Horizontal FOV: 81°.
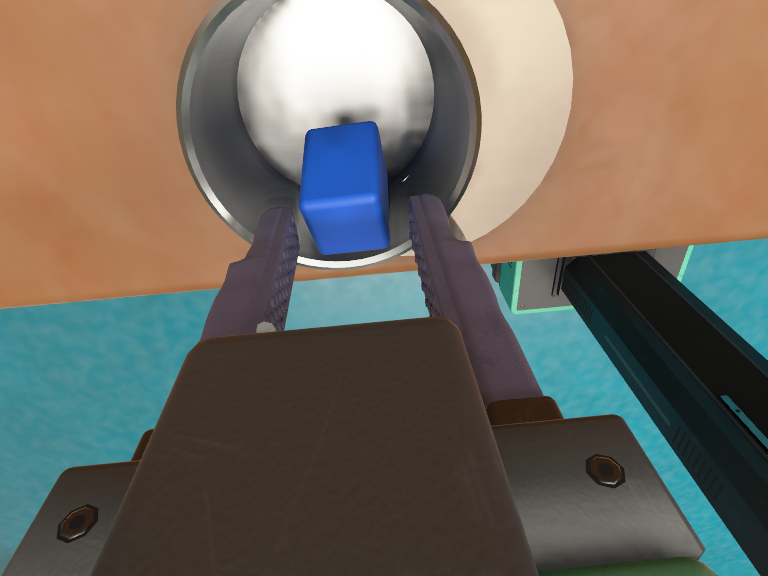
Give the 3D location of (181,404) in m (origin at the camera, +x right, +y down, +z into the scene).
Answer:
(-0.019, 0.011, 0.043)

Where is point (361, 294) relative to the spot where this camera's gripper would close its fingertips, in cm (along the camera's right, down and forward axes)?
(-5.4, 4.3, 112.8)

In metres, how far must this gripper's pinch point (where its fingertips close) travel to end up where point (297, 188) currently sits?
0.065

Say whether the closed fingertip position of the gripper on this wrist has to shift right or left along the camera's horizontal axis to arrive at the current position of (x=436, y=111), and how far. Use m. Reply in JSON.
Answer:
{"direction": "right", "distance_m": 0.035}

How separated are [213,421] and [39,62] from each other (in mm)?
246

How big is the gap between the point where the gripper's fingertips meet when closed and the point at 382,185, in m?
0.017

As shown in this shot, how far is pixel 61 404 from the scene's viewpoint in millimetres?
1463

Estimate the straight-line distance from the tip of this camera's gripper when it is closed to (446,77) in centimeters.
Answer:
6.5

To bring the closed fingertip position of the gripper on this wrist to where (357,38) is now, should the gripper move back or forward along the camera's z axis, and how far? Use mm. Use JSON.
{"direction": "forward", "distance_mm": 23}

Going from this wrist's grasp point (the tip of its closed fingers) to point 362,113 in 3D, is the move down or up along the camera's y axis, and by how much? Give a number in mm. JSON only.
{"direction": "up", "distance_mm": 56}

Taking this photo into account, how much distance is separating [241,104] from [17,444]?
75.69 inches

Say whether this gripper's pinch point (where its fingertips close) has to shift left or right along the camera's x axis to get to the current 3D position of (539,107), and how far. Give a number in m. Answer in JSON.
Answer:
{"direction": "right", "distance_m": 0.086}

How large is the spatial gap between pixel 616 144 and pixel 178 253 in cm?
25.5

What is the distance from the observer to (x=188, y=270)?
271mm

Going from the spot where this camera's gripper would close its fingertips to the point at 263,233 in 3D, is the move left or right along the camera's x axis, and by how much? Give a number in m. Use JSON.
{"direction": "left", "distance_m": 0.027}

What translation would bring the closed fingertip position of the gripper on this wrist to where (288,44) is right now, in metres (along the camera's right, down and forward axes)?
(-0.029, -0.078, 0.022)

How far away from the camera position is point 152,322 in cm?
130.2

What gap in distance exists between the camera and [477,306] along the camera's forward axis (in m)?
0.104

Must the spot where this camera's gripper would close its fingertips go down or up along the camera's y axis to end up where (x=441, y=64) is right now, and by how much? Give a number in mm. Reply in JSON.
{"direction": "up", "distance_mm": 59}

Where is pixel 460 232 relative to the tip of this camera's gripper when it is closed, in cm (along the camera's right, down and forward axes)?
(4.8, -0.2, 4.7)
